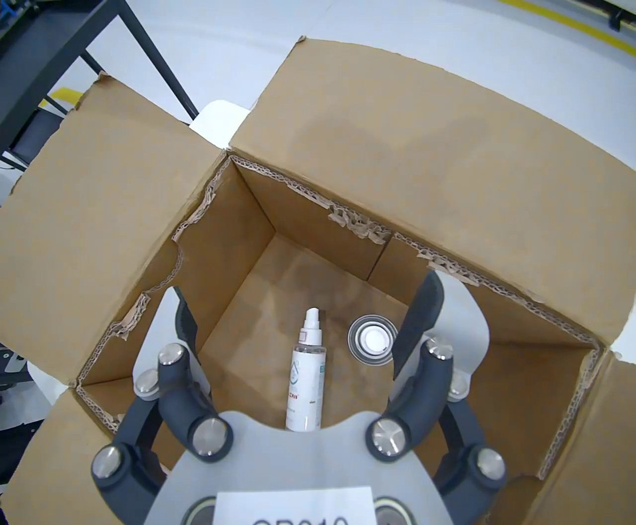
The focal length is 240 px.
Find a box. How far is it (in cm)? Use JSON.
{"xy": [307, 215], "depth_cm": 22.2}
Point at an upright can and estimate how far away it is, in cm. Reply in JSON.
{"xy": [372, 340], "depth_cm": 28.7}
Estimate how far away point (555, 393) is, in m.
0.150
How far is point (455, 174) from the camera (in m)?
0.153
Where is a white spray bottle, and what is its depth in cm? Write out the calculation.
Pixel: (307, 383)
Edge pixels: (291, 368), (324, 371)
Size in pixels = √((324 - 291)² + (371 - 368)²) = 33 px
True size ≈ 3.7 cm
Distance from the camera = focal length × true size / size in pixels = 240 × 3.7 / 33 = 26.9 cm
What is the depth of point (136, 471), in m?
0.060
